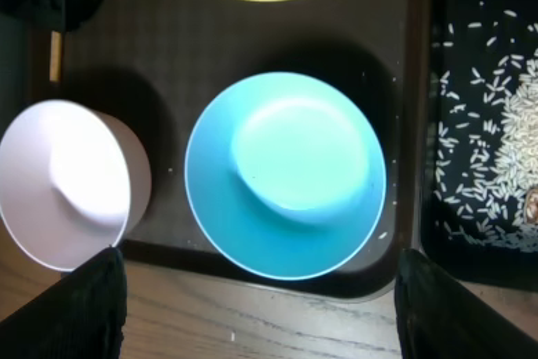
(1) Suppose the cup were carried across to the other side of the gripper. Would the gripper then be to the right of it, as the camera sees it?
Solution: no
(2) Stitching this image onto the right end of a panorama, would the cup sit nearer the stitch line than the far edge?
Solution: yes
